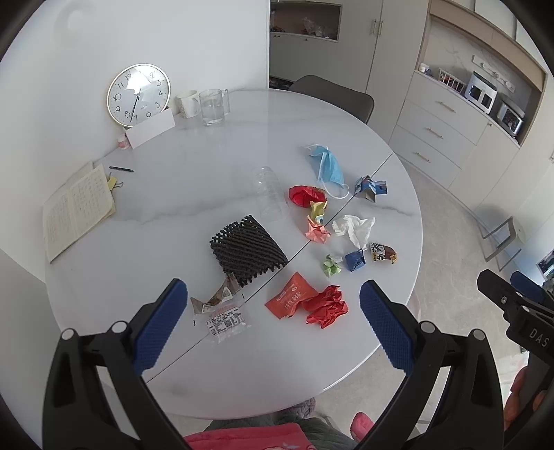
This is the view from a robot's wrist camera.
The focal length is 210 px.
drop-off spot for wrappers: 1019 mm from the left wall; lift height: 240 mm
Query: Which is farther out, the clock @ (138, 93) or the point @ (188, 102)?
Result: the point @ (188, 102)
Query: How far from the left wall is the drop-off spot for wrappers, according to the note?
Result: 1019 mm
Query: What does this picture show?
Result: A wide-angle view of a white table scattered with crumpled wrappers, a face mask, a black cloth-like piece and an open book, with a clock and a clear pitcher near the back and a gripper in front.
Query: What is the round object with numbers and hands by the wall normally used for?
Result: Telling the time
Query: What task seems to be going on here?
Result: Someone seems to be using a gripper to clear litter off the table.
